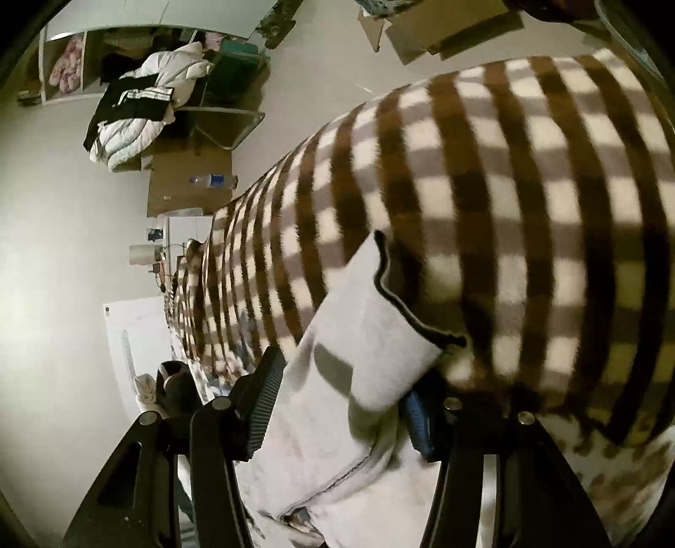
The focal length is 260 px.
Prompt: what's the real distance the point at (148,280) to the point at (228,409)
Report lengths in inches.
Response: 72.6 inches

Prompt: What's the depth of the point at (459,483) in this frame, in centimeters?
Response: 4.2 centimeters

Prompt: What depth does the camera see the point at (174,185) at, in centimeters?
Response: 122.5 centimeters

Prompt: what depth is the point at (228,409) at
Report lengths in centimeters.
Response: 7.4 centimeters

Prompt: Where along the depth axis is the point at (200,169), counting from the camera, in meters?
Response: 1.336 meters

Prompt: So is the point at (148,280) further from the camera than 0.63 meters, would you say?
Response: yes

